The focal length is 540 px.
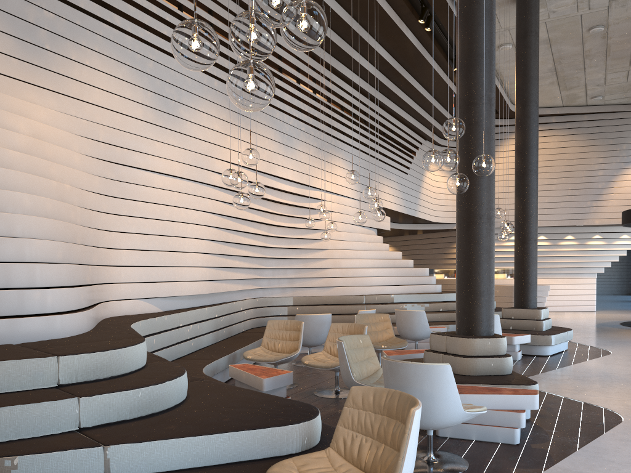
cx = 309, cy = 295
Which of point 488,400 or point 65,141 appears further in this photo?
point 65,141

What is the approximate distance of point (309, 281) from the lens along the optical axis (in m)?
10.3

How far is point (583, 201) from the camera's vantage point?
16.3m

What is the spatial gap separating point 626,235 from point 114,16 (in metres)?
16.5

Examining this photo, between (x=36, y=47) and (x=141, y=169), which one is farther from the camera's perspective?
(x=141, y=169)

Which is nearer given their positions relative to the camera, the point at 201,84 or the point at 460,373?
the point at 460,373

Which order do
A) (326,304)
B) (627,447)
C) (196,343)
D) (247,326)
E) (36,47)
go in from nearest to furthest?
(627,447) → (36,47) → (196,343) → (247,326) → (326,304)

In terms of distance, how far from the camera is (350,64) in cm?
1059

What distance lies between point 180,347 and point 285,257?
3.91 metres

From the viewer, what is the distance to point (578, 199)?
16.2 metres

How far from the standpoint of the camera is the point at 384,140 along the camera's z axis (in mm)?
13011

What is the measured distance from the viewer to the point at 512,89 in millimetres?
14345

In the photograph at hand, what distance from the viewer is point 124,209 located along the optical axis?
5.81 meters

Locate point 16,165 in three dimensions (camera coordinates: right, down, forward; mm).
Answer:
(-2322, -1028, 4317)

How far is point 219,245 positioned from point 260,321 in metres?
2.58

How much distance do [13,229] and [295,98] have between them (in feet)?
20.9

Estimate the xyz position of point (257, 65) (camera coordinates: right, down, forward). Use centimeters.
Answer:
(-17, -77, 182)

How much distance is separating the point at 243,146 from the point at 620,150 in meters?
13.1

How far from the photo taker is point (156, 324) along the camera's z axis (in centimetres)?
562

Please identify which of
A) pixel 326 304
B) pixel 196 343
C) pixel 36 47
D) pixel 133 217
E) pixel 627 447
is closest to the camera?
pixel 627 447

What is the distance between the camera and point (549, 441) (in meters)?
4.30

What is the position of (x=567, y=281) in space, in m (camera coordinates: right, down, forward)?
(8.47, -0.46, 17.78)

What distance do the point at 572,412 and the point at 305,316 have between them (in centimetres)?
371
